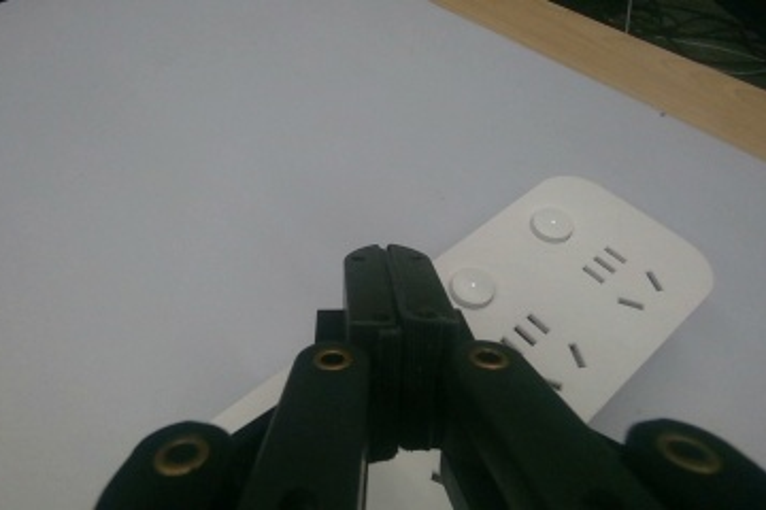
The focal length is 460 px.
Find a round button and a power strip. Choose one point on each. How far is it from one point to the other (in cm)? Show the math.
Round button: pixel (473, 287), depth ≈ 15.5 cm
Power strip: pixel (573, 279), depth ≈ 15.7 cm
Offset in the image plane ≈ 3.5 cm
Depth offset = 15.7 - 15.5 = 0.2 cm
Straight-line distance = √(offset in the image plane² + depth offset²) = √(3.5² + 0.2²) = 3.5 cm
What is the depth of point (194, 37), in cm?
32.2
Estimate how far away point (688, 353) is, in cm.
17.5
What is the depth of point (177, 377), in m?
0.17
